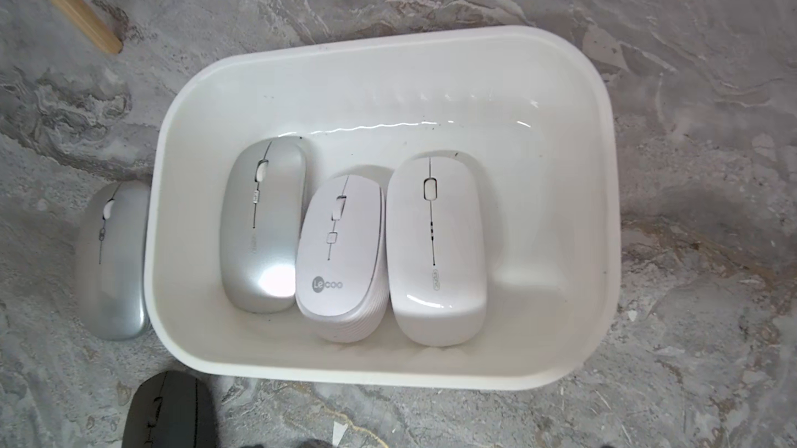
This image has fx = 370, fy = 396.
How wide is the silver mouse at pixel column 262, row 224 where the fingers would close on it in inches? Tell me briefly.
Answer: The silver mouse at pixel column 262, row 224: about 2 in.
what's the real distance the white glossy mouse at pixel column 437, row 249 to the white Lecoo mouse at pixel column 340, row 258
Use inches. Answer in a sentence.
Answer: I get 2 in.
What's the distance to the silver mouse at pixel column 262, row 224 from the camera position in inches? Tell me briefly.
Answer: About 10 in from the camera.
